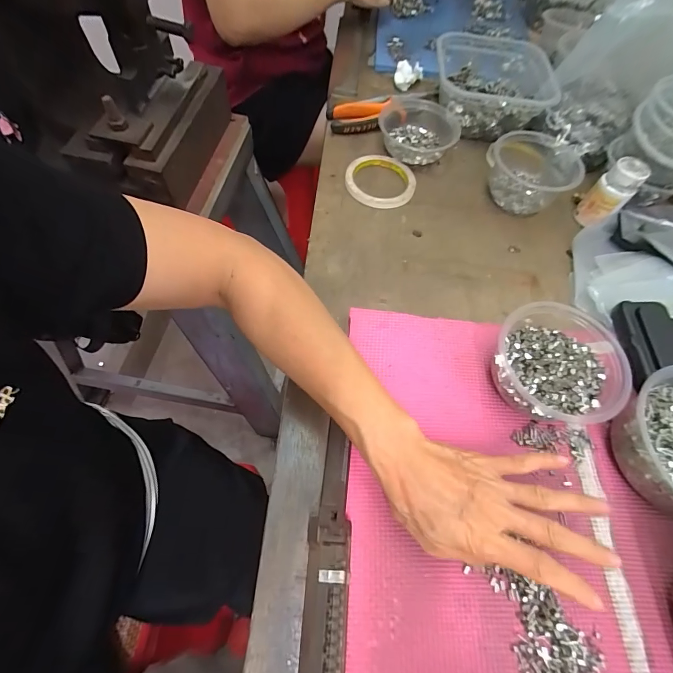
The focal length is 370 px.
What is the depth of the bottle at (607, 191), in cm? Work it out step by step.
Edges: (642, 161), (579, 224)
True span ≈ 11.7 cm
Span in the image = √((642 - 579)² + (224 - 161)²) = 89 px
Depth = focal length · true span / span in the image = 370 · 11.7 / 89 = 48.6 cm
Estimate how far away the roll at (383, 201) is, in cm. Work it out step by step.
Edges: (344, 182), (416, 182)
True span ≈ 10.1 cm
Span in the image = 416 - 344 = 72 px
Depth = focal length · true span / span in the image = 370 · 10.1 / 72 = 51.9 cm
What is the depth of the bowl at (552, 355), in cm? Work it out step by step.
Edges: (490, 365), (629, 365)
True span ≈ 13.5 cm
Span in the image = 629 - 490 = 139 px
Depth = focal length · true span / span in the image = 370 · 13.5 / 139 = 35.9 cm
